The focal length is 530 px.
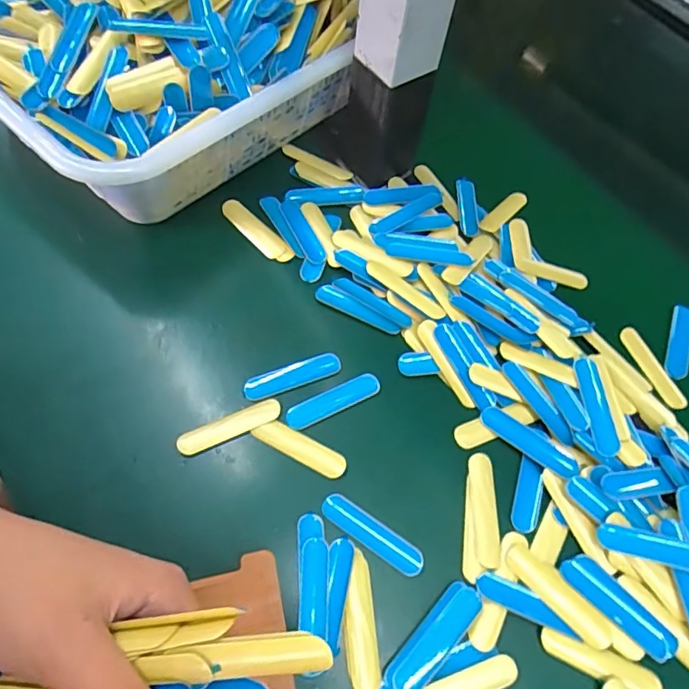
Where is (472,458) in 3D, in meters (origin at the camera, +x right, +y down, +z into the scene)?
(0.077, 0.069, 0.321)

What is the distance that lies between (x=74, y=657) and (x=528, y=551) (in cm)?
22.8

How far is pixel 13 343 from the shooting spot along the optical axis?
1.138ft

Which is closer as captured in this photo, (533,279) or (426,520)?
(426,520)

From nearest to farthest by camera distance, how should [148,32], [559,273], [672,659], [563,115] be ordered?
1. [672,659]
2. [148,32]
3. [559,273]
4. [563,115]

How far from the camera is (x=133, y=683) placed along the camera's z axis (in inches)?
7.19

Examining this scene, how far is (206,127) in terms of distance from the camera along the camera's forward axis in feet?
1.05

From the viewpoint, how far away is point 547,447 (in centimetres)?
32.1

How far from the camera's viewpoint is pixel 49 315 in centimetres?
36.3

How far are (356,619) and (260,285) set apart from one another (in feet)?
0.72

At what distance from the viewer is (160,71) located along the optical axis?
1.075ft

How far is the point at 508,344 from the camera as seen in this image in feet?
1.16

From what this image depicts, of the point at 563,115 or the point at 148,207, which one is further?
the point at 563,115

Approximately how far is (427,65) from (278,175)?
14.1cm

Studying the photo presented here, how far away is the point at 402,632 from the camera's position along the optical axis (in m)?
0.28

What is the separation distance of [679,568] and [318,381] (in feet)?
0.74

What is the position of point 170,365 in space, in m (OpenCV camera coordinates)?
(-0.114, 0.014, 0.344)

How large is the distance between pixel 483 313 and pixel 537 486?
11.7cm

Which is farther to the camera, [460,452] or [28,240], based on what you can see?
[28,240]

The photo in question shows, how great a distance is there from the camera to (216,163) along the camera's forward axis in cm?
36.3

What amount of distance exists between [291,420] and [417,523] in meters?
0.10

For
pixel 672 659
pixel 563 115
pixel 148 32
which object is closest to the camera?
pixel 672 659

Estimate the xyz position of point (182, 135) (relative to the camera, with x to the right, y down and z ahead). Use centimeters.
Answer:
(-9.9, -12.8, 31.9)
